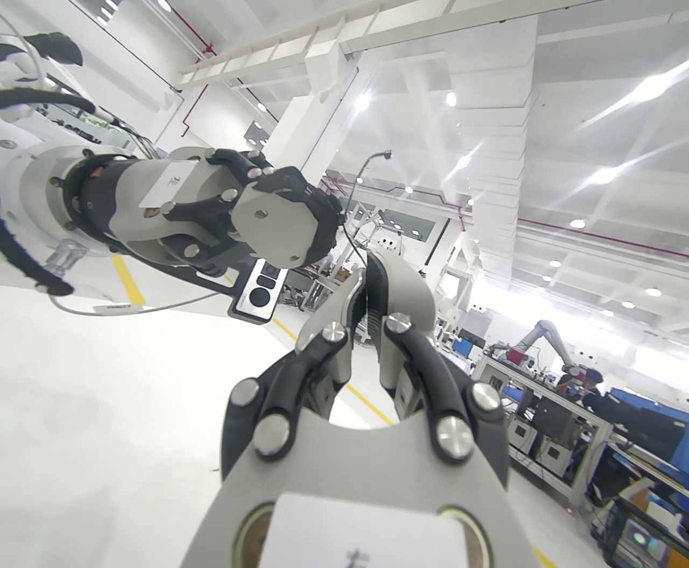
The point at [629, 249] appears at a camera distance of 16.2 feet.
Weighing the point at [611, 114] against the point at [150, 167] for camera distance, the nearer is the point at [150, 167].
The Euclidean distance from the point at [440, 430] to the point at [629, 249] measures 23.9 feet.
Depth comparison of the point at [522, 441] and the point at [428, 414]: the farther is the point at [522, 441].
